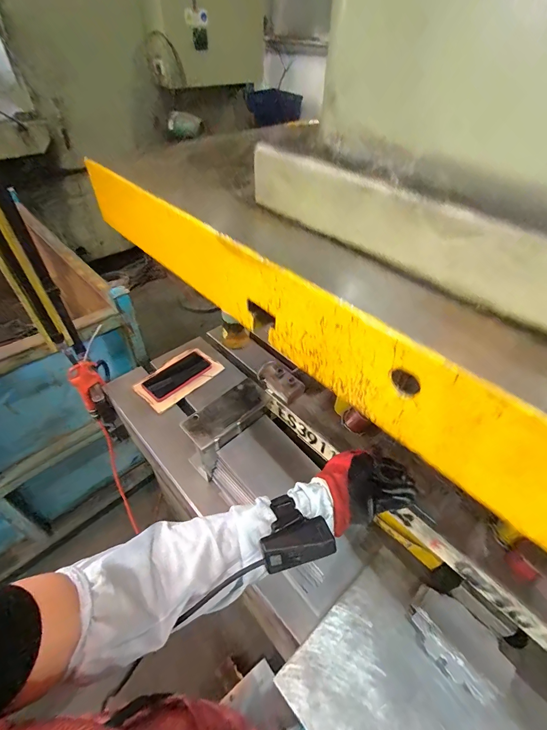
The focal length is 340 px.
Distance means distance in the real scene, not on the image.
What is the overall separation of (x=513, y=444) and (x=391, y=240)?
0.545 ft

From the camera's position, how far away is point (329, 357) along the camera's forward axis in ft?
0.93

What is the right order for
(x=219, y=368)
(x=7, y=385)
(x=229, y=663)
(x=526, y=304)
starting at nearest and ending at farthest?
(x=526, y=304) < (x=219, y=368) < (x=7, y=385) < (x=229, y=663)

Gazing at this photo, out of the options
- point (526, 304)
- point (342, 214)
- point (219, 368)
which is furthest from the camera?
point (219, 368)

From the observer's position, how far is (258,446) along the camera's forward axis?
0.65 m

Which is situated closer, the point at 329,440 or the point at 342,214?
the point at 342,214

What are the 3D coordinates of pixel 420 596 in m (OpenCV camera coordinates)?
(0.225, 0.353, 0.521)

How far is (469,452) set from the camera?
22.6 cm

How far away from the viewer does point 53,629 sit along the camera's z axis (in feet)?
0.81

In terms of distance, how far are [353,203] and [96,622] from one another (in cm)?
38.8

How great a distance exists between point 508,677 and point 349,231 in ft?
1.97

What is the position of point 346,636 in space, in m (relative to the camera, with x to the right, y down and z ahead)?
(0.109, 0.404, 0.508)

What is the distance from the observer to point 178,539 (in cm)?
35.3

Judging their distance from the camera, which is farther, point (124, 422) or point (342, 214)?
point (124, 422)

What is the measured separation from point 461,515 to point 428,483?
0.06m

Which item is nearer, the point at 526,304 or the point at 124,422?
the point at 526,304

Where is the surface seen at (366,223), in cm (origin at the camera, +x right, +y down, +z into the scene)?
(7.6, -11.5, 27.9)

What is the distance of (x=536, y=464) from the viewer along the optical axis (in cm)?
19.3

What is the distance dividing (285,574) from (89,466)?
3.859ft

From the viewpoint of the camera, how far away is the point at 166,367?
34.42 inches

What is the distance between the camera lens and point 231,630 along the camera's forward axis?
3.666 ft

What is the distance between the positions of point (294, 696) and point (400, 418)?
0.46 m

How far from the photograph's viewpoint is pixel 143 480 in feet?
5.12
